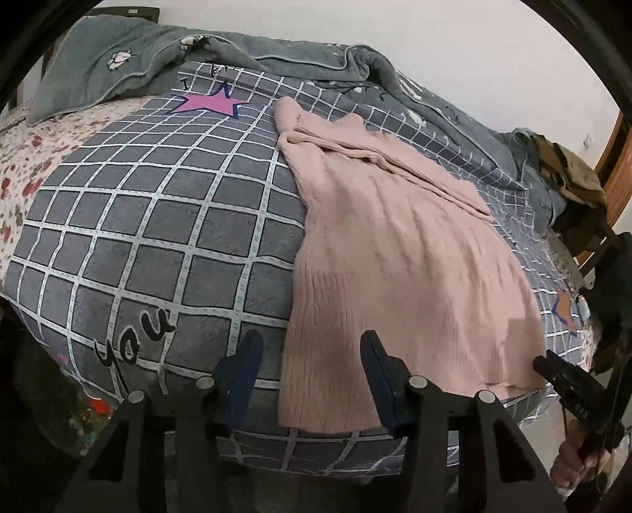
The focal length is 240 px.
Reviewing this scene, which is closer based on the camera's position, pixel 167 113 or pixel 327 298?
pixel 327 298

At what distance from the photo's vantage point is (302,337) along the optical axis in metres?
0.143

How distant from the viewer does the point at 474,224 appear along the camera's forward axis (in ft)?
0.957

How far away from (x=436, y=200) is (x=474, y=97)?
0.890 m

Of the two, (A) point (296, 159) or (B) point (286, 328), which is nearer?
(B) point (286, 328)

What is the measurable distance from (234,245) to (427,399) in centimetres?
14.2

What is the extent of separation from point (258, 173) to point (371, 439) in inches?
9.12

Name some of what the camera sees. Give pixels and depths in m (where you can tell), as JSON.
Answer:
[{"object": "magenta star", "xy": [209, 103], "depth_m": 0.305}, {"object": "rumpled grey-green fleece blanket", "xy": [119, 71]}]

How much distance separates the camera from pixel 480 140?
0.512 meters

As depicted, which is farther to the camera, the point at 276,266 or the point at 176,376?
the point at 276,266

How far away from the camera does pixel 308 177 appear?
0.693ft

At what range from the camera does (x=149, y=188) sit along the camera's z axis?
153 mm

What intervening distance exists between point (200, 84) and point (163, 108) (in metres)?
0.131

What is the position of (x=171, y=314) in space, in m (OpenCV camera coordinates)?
(-0.086, 0.025, 0.129)

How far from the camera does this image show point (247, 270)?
6.03 inches

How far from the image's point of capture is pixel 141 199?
0.147 meters

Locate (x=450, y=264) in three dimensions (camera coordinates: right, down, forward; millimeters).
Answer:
(125, -8, 195)

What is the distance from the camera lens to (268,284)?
155 millimetres
